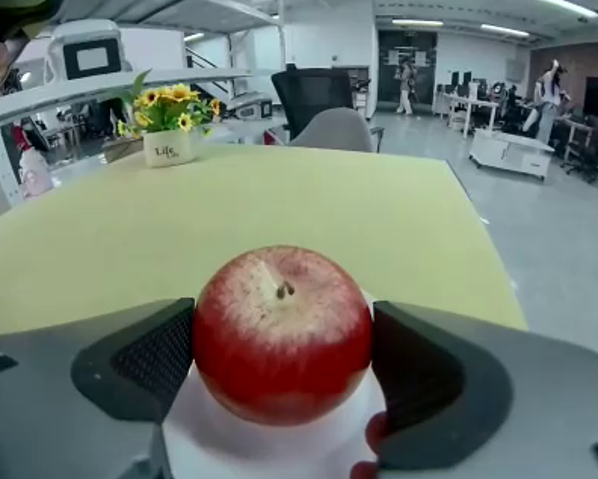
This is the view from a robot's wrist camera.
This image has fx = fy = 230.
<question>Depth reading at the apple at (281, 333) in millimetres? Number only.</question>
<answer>73</answer>
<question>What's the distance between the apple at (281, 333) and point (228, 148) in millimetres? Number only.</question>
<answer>543</answer>
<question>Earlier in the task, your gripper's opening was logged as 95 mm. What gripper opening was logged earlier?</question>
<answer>95 mm</answer>
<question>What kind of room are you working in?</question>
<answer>A large office or lab</answer>
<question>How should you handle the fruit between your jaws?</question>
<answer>Hold it gently but securely so that it doesn't bruise or slip.</answer>
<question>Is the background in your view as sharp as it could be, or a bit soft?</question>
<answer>A bit soft</answer>
